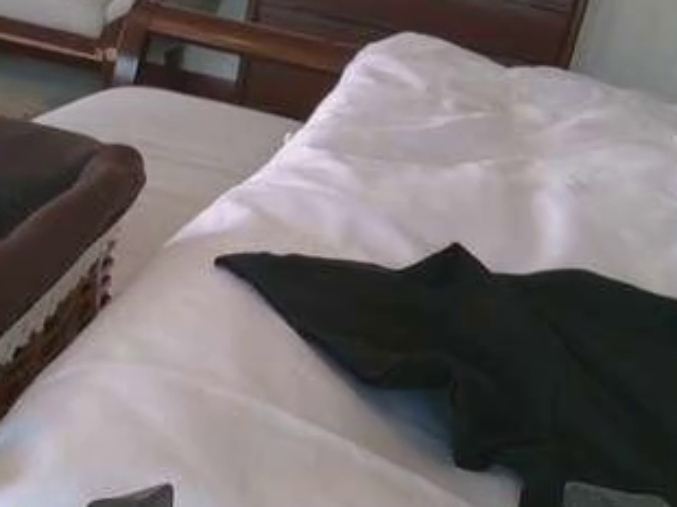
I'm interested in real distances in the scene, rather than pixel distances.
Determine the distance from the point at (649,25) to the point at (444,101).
2.47 m
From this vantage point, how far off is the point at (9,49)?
3.01 m
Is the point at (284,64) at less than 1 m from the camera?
no
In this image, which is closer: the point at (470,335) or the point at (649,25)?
the point at (470,335)
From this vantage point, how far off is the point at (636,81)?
3.27 m
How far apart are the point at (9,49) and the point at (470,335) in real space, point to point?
2.94 m
